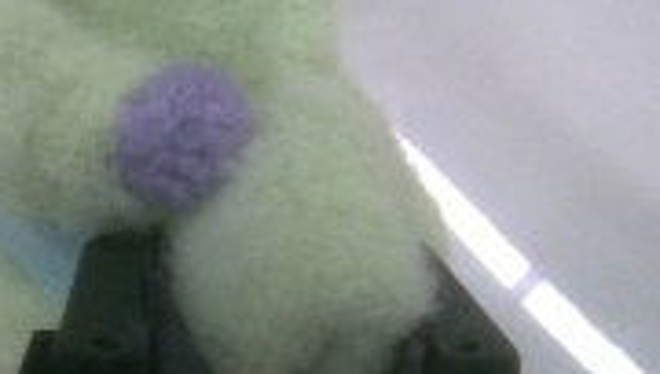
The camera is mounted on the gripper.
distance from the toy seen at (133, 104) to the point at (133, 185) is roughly 9 mm
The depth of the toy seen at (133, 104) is 83 mm.
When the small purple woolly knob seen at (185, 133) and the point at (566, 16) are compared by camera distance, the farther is the point at (566, 16).
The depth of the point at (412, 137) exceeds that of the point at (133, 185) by 81 mm.
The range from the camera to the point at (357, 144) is 88 mm.
